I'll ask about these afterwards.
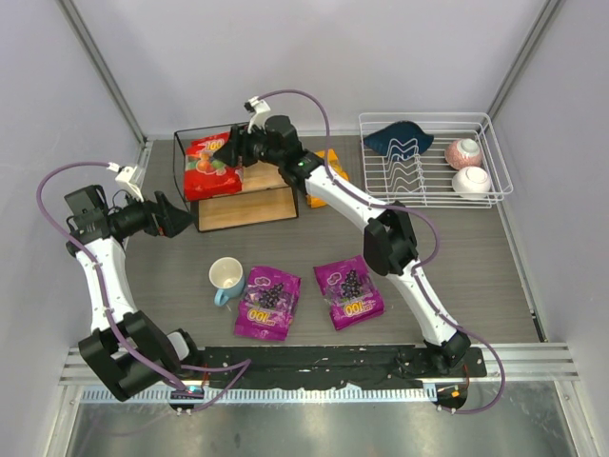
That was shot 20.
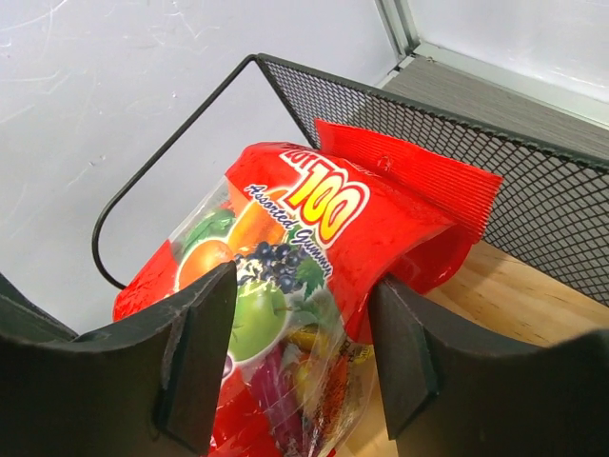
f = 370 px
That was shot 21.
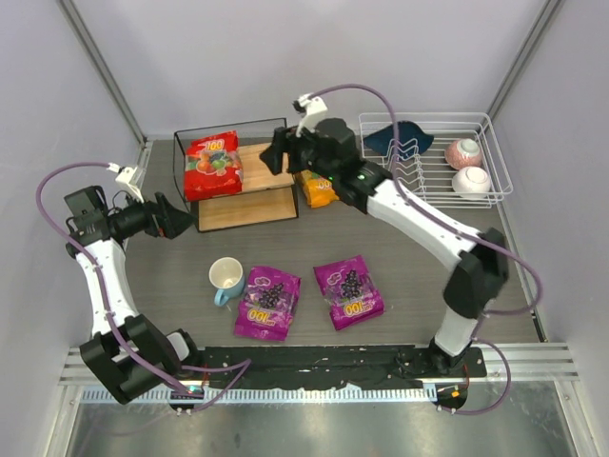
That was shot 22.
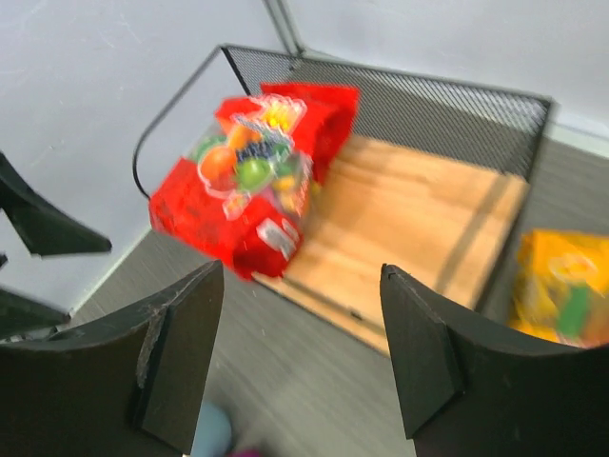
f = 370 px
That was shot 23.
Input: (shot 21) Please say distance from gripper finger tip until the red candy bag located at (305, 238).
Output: 1.5 centimeters
